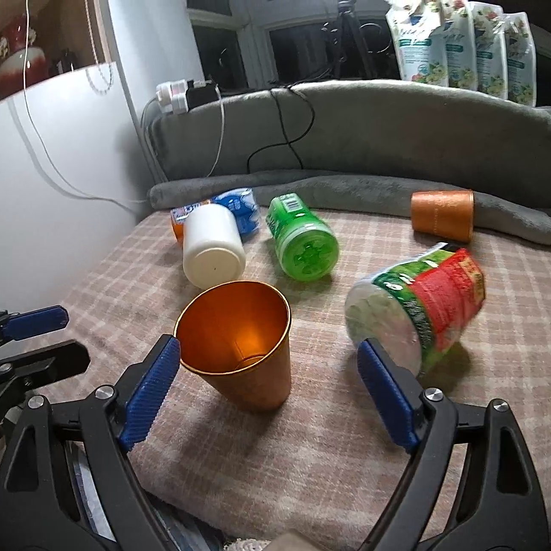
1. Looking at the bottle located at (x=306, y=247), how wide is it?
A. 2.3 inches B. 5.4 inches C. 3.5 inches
A.
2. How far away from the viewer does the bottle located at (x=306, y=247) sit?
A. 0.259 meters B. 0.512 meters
A.
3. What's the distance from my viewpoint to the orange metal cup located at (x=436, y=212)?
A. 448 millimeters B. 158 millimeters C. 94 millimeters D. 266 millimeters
D.
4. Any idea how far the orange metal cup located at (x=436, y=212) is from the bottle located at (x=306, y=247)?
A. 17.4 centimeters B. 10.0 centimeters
A.
